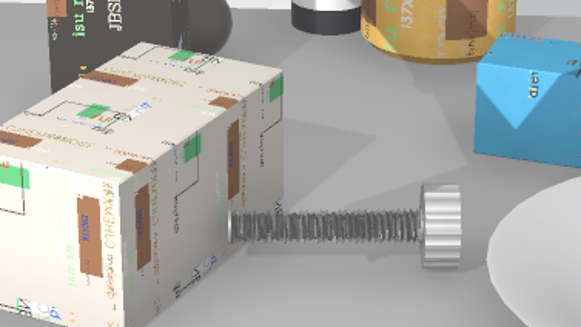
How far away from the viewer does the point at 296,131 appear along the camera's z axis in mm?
1005

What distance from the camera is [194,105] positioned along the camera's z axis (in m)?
0.848

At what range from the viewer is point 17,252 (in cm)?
81.3

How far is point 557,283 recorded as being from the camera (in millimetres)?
830

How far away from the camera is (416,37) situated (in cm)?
108.2
